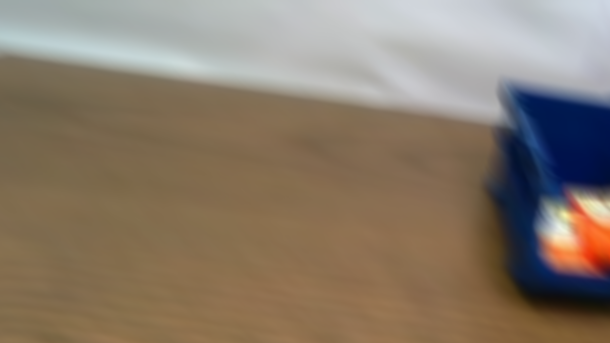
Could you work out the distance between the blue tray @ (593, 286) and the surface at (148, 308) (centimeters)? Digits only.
24.8
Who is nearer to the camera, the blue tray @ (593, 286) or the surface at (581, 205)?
blue tray @ (593, 286)
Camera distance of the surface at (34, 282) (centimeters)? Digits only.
36.3
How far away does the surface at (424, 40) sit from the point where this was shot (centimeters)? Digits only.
57.2
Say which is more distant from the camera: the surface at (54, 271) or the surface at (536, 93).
surface at (536, 93)
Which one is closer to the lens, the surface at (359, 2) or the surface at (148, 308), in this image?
surface at (148, 308)
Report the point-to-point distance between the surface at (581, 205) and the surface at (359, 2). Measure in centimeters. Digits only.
27.1
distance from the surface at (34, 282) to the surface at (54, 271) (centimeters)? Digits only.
1.2
